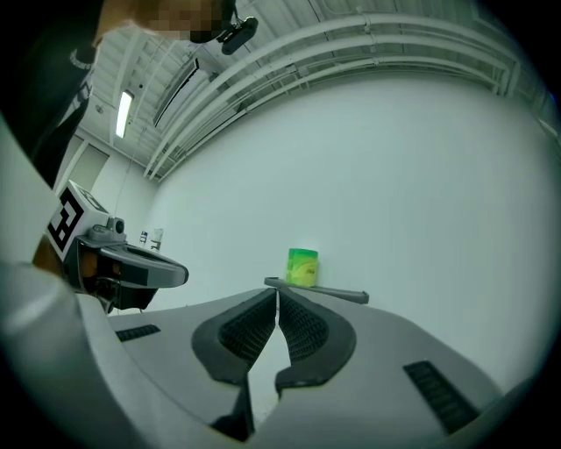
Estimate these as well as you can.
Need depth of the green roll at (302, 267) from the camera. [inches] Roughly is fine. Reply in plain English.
Somewhere near 14 in.

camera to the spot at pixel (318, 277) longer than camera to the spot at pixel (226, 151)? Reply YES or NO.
NO

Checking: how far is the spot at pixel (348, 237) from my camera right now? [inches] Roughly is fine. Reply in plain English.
That's 16 in.

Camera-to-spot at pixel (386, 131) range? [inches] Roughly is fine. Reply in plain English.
About 18 in from the camera.

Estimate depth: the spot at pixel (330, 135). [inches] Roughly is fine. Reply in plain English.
Approximately 23 in.

